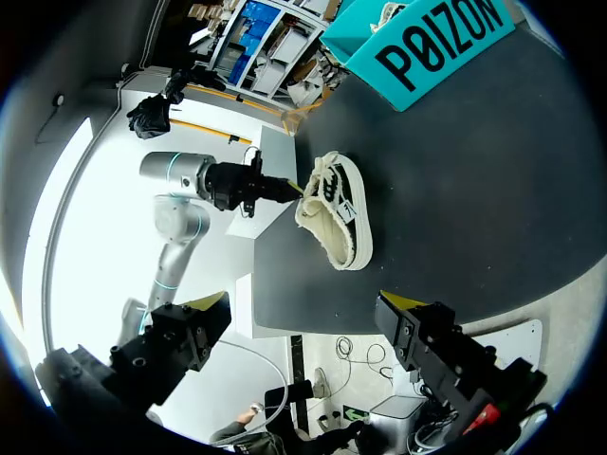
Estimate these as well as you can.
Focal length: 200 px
By my estimate, the surface at [410, 114] is 29.7 cm from the camera.
The distance from the camera to the surface at [353, 225] is 32.6 cm.
The picture puts the surface at [365, 232] at a depth of 31.7 cm.
From the surface at [321, 100] to the surface at [320, 267] it is 216.1 cm.
